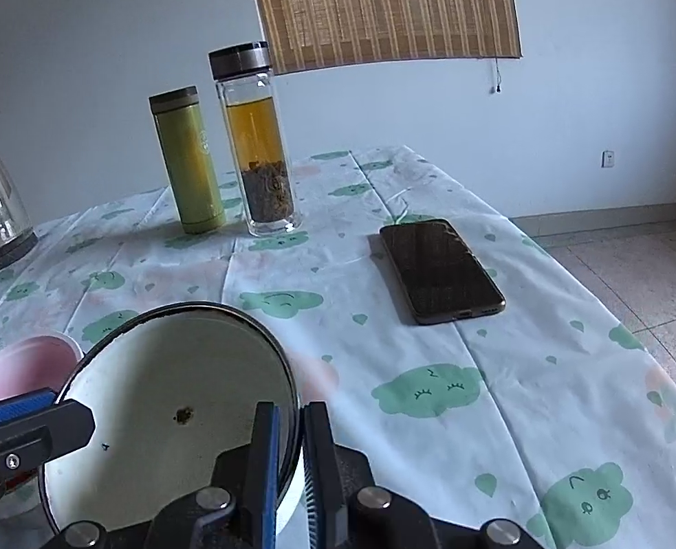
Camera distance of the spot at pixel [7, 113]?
145.6 cm.
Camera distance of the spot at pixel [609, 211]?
207.3 cm.
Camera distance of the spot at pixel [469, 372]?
25.7 cm.
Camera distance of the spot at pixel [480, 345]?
28.0 cm.
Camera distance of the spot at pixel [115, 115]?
157.9 cm.
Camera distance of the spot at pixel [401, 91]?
174.2 cm.
